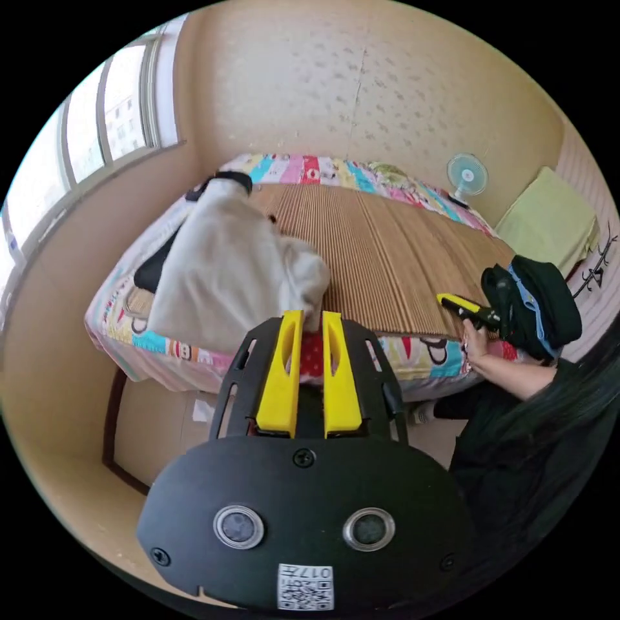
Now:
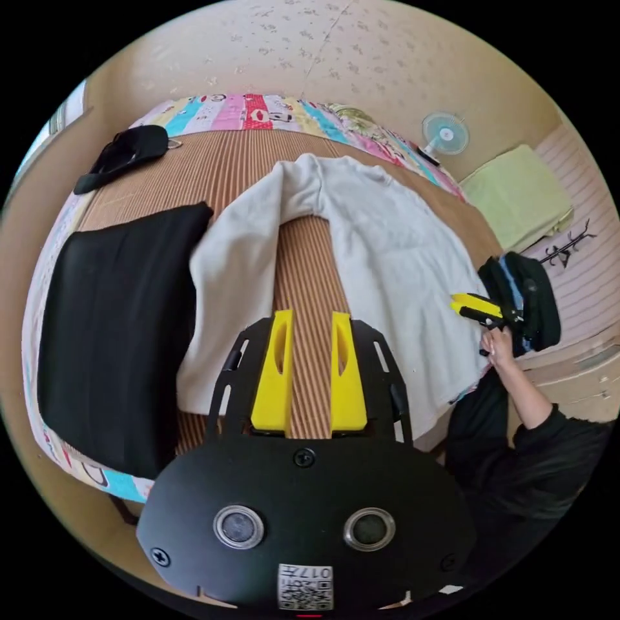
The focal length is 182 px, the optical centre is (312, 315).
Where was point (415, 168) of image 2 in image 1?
[437, 209]
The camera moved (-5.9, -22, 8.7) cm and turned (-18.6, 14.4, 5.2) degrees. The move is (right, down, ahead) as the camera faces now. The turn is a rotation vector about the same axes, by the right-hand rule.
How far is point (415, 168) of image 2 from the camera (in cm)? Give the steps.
Match in image 1: (437, 209)
Lens distortion: too large to triangulate
Estimated depth ≈ 71.1 cm
